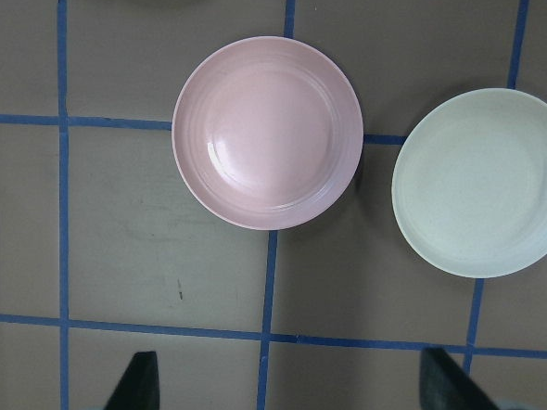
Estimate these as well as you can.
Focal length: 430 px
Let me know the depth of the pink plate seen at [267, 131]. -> 47.6 centimeters
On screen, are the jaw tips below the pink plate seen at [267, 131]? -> yes
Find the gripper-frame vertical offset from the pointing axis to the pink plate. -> up 10.5 centimeters
